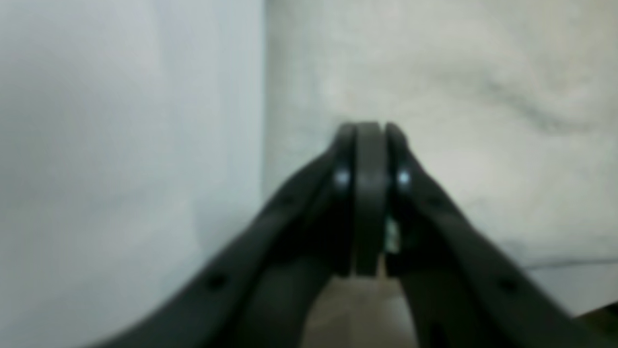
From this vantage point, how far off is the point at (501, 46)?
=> 122 mm.
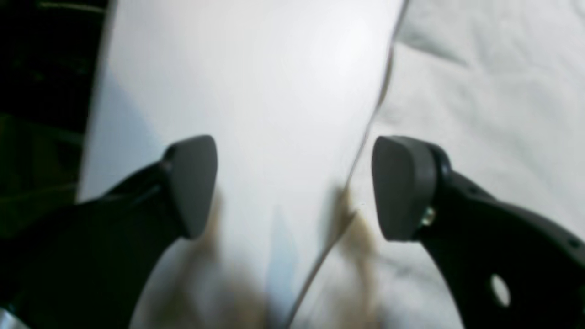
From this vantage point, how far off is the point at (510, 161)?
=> 170 mm.
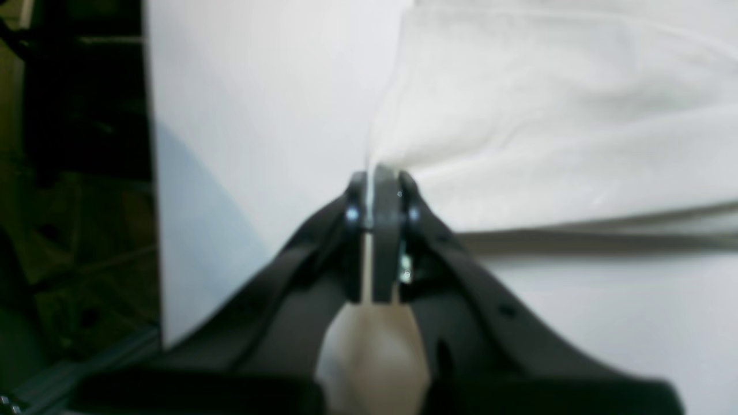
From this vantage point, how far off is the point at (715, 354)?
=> 173 mm.
